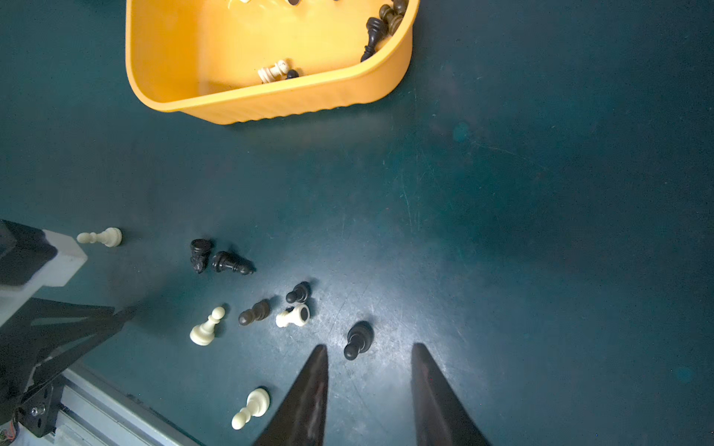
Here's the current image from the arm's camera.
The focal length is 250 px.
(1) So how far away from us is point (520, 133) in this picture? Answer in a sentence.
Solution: Point (520, 133) has a depth from the camera of 20 cm.
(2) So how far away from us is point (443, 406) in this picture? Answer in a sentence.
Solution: Point (443, 406) has a depth from the camera of 7 cm.
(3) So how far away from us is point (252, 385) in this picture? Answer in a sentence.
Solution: Point (252, 385) has a depth from the camera of 25 cm.
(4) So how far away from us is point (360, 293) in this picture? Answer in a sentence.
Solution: Point (360, 293) has a depth from the camera of 22 cm.
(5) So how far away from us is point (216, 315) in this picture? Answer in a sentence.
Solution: Point (216, 315) has a depth from the camera of 25 cm.
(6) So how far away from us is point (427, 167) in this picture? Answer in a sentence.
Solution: Point (427, 167) has a depth from the camera of 21 cm.
